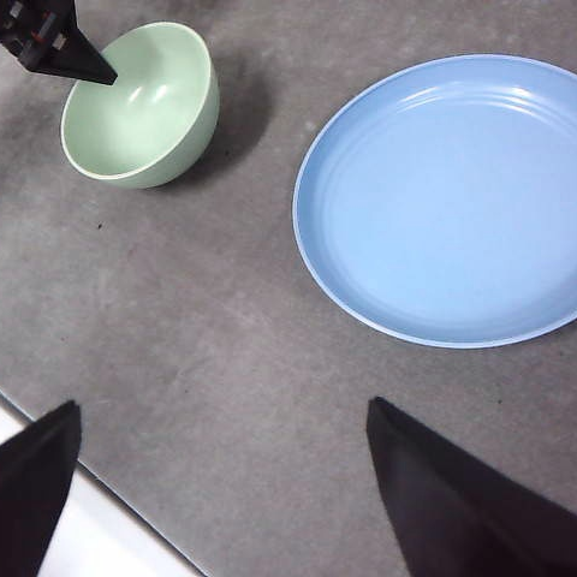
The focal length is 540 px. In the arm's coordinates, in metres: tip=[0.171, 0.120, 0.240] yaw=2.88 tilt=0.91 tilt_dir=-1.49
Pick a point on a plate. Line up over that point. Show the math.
Plate: pixel (454, 198)
Where the gripper would land: (374, 504)
Gap right in the picture ≈ 0.073 m
Gap up in the picture ≈ 0.182 m
Picture right, in the arm's axes = (cos(yaw), sin(yaw)) = (cos(2.88), sin(2.88)) = (-0.966, 0.259)
Picture up, in the arm's axes = (-sin(yaw), cos(yaw)) = (-0.259, -0.966)
Move = gap right · picture right + gap up · picture up = 0.073 · (-0.966, 0.259) + 0.182 · (-0.259, -0.966) = (-0.118, -0.157) m
New position = tip + move = (0.171, 0.120) + (-0.118, -0.157) = (0.053, -0.037) m
Distance to move = √((-0.118)² + (-0.157)²) = 0.196 m
Lined up to begin with (within 0.02 m)? 0.196 ≥ 0.02, so no
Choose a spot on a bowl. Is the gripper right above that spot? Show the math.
Bowl: pixel (143, 101)
Where the gripper would land: (374, 504)
Gap right in the picture ≈ -0.151 m
Gap up in the picture ≈ 0.322 m
Picture right, in the arm's axes = (cos(yaw), sin(yaw)) = (cos(2.88), sin(2.88)) = (-0.966, 0.259)
Picture up, in the arm's axes = (-sin(yaw), cos(yaw)) = (-0.259, -0.966)
Move = gap right · picture right + gap up · picture up = -0.151 · (-0.966, 0.259) + 0.322 · (-0.259, -0.966) = (0.062, -0.350) m
New position = tip + move = (0.171, 0.120) + (0.062, -0.350) = (0.233, -0.230) m
Distance to move = √(0.062² + (-0.350)²) = 0.355 m
Lined up (within 0.02 m)? 0.355 ≥ 0.02, so no
